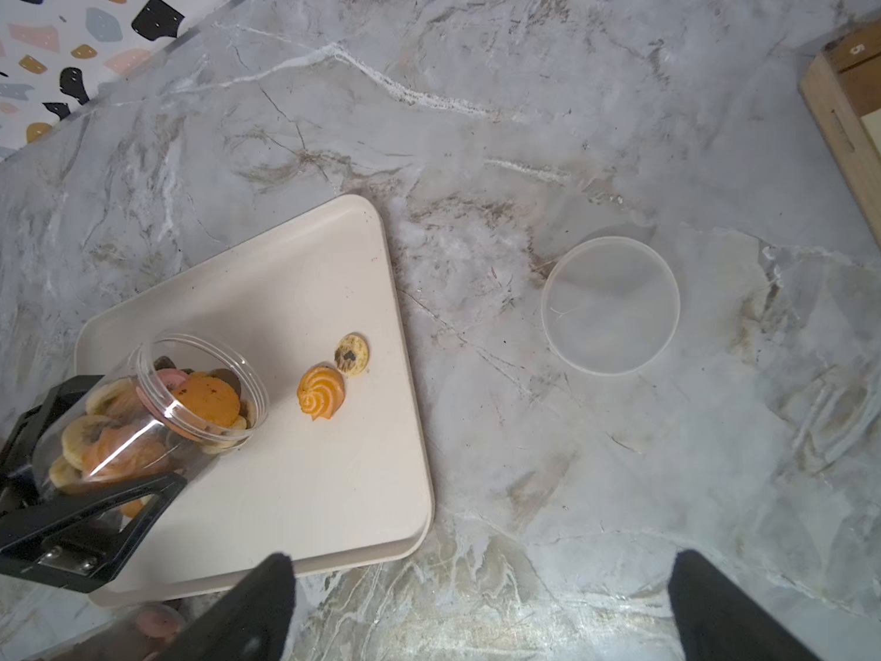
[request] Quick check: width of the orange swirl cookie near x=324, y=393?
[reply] about 0.038 m
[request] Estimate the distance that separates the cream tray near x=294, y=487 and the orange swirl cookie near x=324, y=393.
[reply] about 0.079 m
